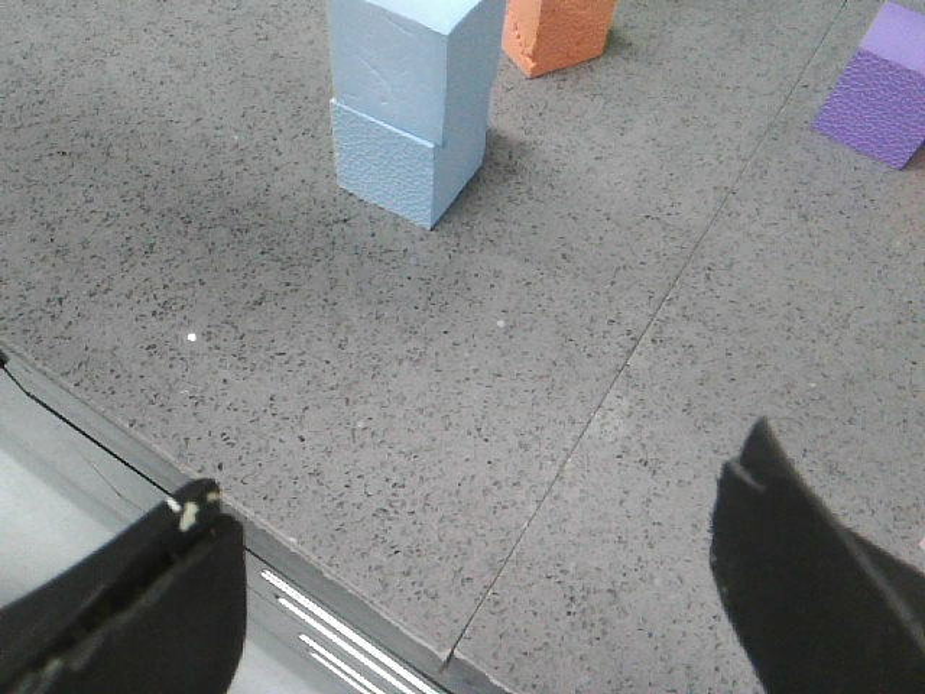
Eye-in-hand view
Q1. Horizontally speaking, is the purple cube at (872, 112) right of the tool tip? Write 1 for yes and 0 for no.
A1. 1

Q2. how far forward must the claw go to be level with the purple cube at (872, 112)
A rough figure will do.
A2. 14 in

